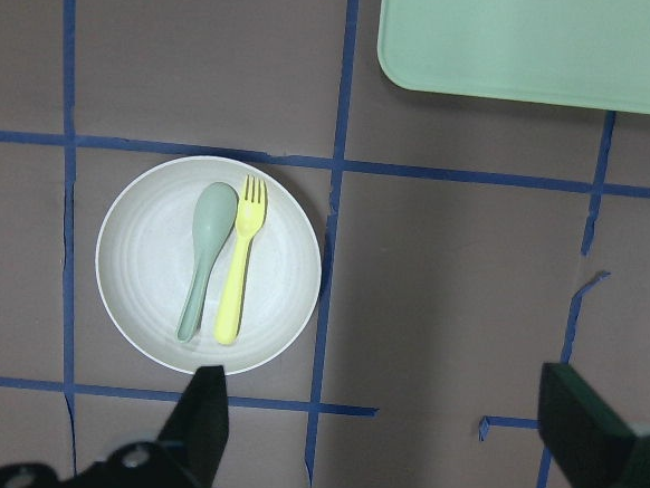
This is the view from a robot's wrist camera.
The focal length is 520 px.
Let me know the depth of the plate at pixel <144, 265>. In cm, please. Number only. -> 49
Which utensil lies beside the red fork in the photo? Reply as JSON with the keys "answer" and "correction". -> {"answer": "a spoon", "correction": "The fork is yellow, not red."}
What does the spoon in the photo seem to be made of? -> Plastic
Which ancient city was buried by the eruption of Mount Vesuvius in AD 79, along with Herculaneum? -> Pompeii
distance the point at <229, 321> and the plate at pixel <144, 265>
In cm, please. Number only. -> 10
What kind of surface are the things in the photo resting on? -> A grey-brown surface marked with blue tape
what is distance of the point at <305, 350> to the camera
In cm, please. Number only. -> 51
